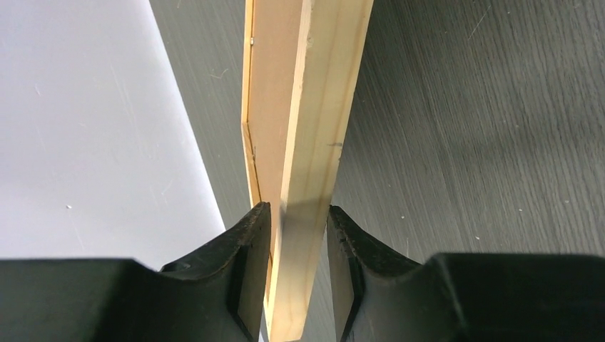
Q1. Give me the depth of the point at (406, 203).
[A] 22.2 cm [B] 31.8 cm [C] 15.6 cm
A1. [B] 31.8 cm

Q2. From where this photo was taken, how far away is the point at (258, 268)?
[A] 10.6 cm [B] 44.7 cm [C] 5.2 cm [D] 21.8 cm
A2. [A] 10.6 cm

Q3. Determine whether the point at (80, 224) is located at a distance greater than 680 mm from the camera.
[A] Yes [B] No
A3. [B] No

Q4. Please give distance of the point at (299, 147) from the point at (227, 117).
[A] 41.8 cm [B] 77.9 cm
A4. [A] 41.8 cm

